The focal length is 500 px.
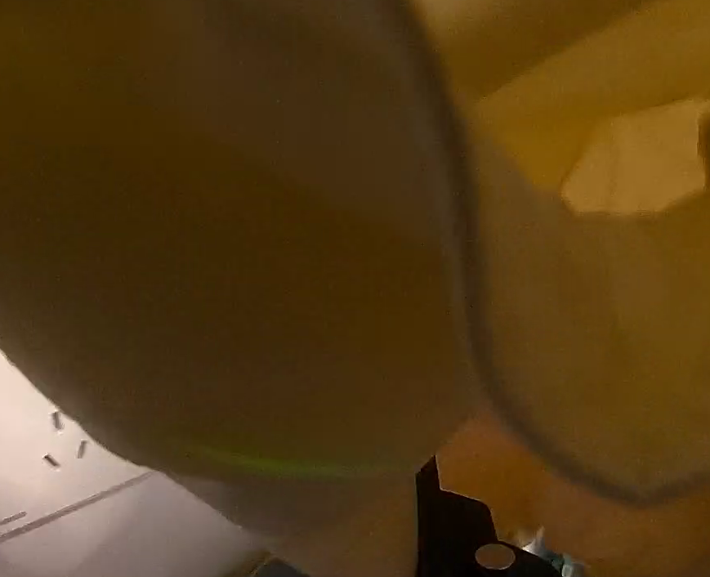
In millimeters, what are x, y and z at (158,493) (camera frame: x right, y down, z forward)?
(-81, 80, 179)

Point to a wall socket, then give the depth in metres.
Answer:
(26,443), 0.144 metres

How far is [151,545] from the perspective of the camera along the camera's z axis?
16.6 centimetres

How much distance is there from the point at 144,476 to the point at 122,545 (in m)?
0.030

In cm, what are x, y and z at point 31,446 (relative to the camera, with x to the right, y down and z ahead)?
(-11.7, 5.2, 14.5)

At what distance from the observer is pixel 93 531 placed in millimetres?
156

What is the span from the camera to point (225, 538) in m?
0.183

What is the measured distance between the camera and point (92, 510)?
15.7 cm

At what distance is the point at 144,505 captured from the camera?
0.173 meters

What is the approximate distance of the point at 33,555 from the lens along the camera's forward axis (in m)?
0.138

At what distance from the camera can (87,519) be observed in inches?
6.11

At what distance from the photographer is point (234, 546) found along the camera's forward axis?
182 mm
